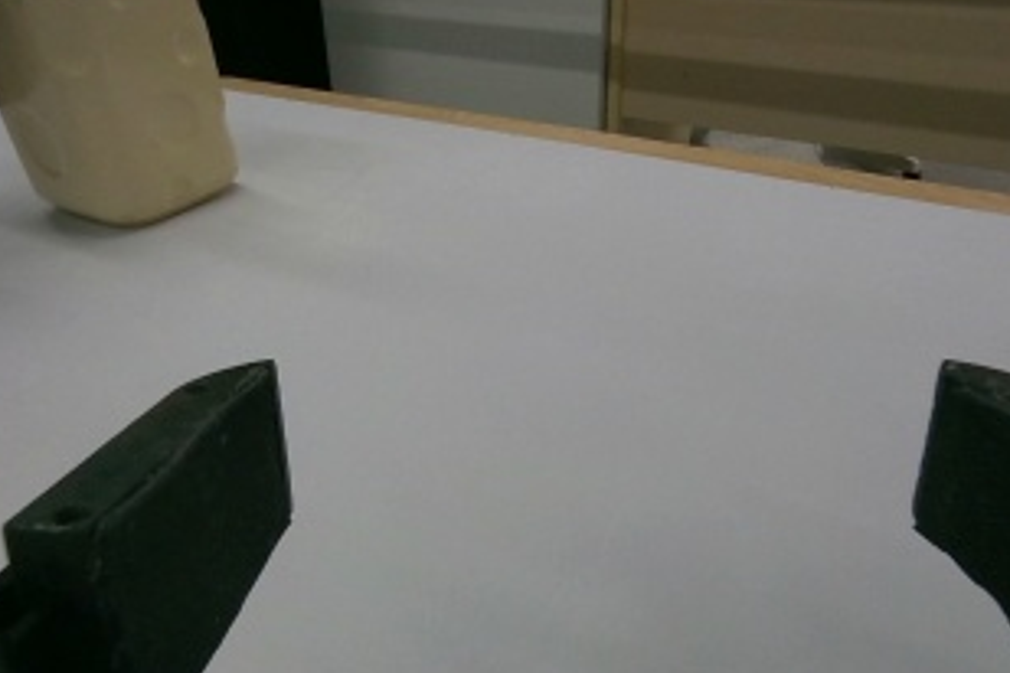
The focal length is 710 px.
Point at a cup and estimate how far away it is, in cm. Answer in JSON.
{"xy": [99, 93], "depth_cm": 31.3}
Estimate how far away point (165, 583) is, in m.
0.068
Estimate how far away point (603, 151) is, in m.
0.441
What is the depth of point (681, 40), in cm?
140.3
